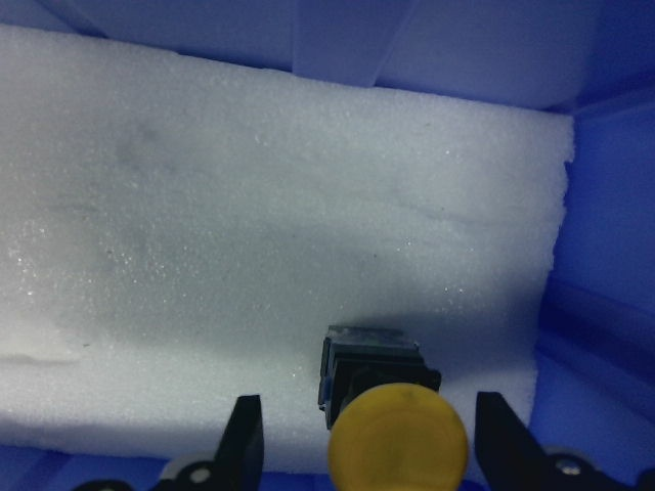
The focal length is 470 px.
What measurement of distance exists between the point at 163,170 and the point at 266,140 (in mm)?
43

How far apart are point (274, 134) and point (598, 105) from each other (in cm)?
12.6

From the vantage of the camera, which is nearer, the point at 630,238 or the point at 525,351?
the point at 630,238

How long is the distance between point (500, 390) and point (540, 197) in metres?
0.085

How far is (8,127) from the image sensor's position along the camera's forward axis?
0.188m

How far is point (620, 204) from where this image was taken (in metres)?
0.175

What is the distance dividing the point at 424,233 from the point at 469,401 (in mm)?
76

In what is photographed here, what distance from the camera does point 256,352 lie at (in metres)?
0.200

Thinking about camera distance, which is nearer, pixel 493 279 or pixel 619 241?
pixel 619 241

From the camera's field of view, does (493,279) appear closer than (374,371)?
No

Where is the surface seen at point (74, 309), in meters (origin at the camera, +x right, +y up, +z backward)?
(-0.106, -0.026, -0.195)

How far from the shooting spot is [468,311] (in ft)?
0.669

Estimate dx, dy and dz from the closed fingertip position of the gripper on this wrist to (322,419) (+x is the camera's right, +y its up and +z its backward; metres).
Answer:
(-0.016, -0.017, -0.044)

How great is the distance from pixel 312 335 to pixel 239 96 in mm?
102

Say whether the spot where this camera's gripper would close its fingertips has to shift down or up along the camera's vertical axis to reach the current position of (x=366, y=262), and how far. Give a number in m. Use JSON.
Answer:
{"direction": "up", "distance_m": 0.051}

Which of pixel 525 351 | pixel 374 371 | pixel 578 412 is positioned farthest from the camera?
pixel 525 351

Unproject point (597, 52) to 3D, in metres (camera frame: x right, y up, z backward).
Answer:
(0.075, 0.055, -0.133)

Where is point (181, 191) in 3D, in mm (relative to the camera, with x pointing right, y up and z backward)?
(-60, 22, -192)

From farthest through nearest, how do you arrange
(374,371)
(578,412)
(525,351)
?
1. (525,351)
2. (578,412)
3. (374,371)

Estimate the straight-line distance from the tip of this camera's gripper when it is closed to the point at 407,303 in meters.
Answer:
0.057

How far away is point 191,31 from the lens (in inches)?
6.39

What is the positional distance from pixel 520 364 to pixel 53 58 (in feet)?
0.756

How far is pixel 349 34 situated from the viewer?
0.461ft

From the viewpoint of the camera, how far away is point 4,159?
0.189m

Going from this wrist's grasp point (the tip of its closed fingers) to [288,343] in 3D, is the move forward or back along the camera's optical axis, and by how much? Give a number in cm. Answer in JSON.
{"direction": "forward", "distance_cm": 4.0}

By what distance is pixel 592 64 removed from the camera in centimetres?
14.3

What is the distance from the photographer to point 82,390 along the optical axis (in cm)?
19.8
